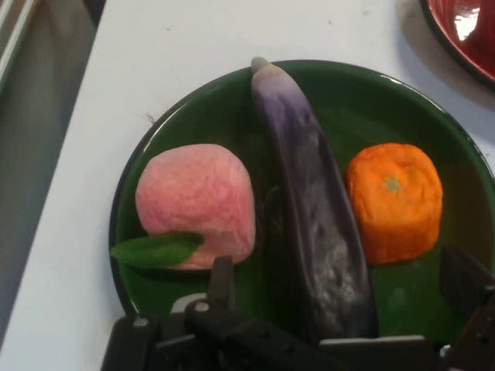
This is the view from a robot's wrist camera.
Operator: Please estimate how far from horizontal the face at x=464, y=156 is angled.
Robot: 52 deg
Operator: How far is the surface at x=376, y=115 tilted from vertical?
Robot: 42 deg
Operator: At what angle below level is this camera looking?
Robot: 62 deg
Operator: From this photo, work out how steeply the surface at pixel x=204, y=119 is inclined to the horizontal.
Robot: 53 deg
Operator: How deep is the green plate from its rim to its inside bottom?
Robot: 3 cm
